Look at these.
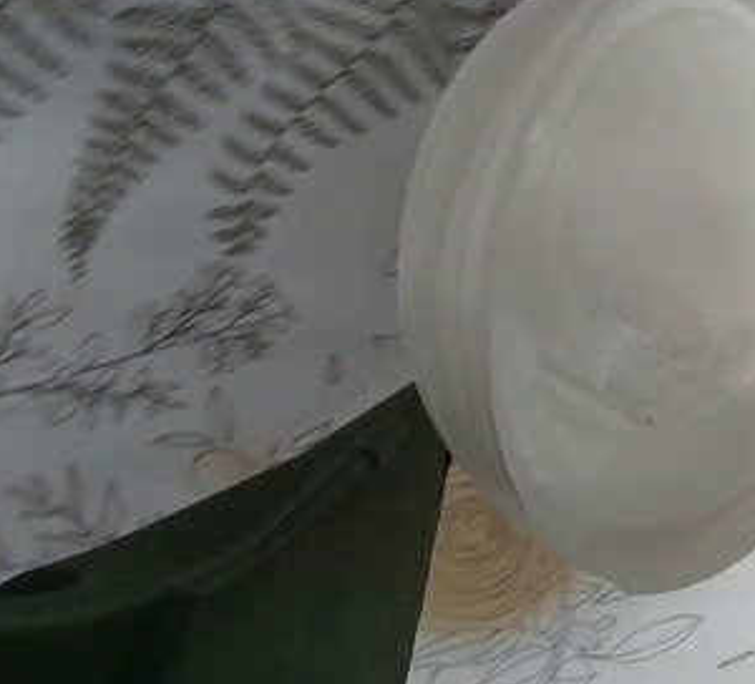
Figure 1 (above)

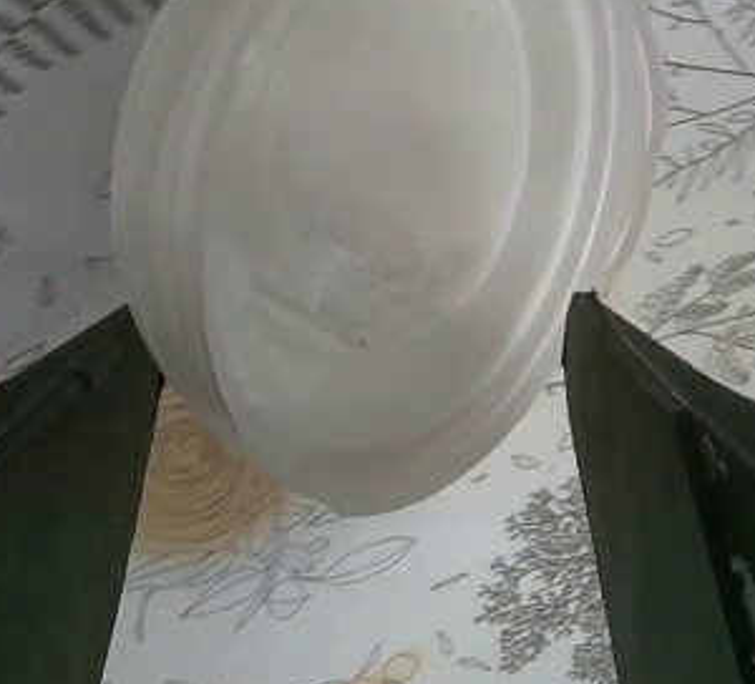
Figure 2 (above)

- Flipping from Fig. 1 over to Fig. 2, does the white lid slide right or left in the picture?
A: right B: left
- B
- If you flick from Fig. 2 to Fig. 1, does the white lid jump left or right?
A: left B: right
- B
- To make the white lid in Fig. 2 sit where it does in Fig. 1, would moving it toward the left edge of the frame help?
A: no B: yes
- A
